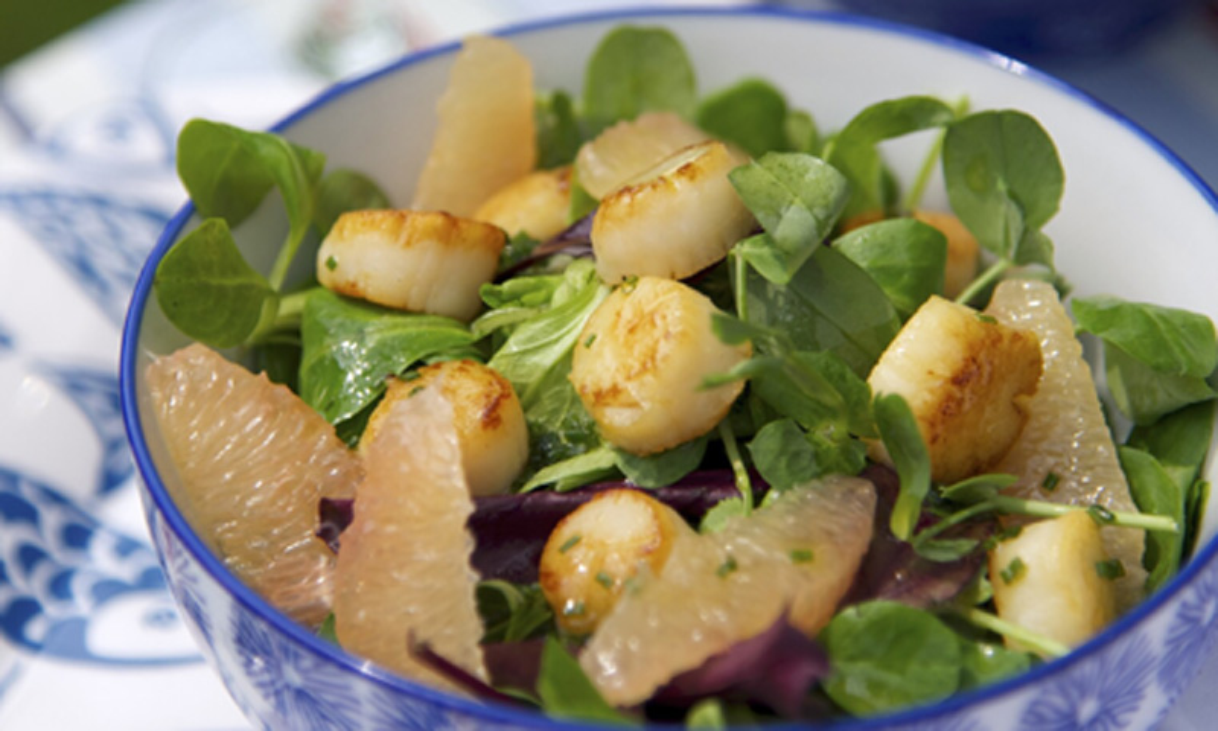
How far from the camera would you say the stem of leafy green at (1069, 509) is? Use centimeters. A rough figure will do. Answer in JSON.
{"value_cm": 29}
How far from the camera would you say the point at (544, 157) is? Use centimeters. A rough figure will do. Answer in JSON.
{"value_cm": 39}
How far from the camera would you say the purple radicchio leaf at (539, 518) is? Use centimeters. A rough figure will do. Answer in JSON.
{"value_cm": 30}
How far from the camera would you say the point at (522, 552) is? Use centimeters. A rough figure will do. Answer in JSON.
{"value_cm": 30}
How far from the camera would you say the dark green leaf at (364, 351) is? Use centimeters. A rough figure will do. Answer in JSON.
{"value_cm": 33}
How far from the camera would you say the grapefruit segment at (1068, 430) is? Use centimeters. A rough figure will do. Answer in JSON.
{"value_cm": 31}
